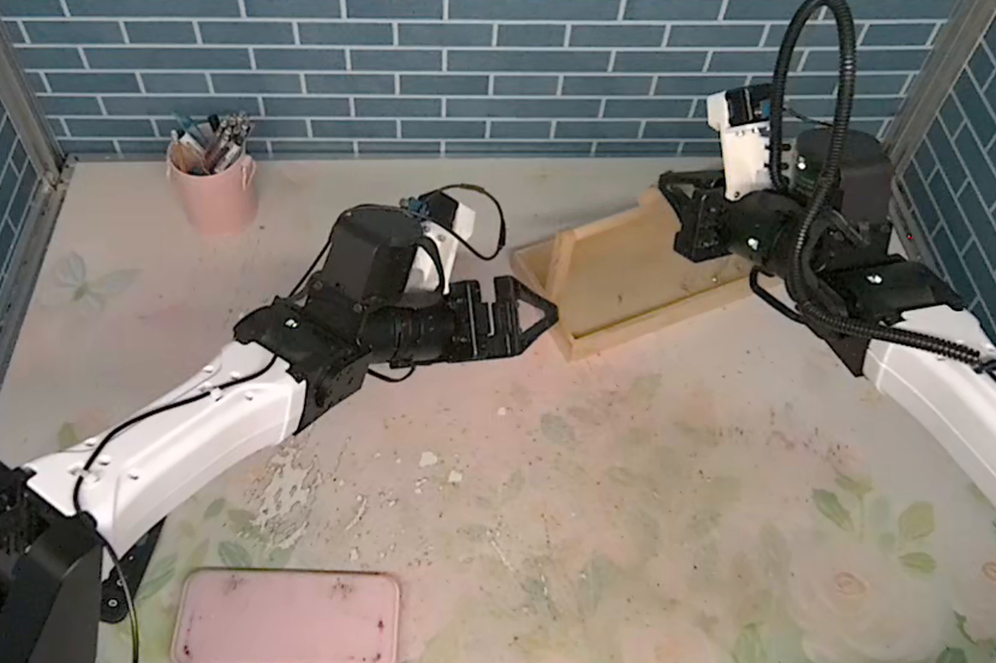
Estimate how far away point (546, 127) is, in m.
1.236
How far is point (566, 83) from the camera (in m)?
1.169
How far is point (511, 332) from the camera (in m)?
0.709
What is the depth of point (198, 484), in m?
0.536
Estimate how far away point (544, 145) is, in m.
1.258
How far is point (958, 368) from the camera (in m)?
0.538
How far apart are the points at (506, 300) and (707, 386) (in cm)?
41.2
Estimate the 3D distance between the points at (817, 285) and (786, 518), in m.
0.393
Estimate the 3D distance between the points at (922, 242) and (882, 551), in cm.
49.4
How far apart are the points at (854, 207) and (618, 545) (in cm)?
44.5
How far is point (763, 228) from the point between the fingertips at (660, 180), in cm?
14.3
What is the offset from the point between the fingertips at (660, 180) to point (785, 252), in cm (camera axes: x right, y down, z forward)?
6.1, 6.5, -14.4
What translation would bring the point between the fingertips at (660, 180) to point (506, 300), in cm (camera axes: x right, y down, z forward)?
-15.3, 10.5, -11.8
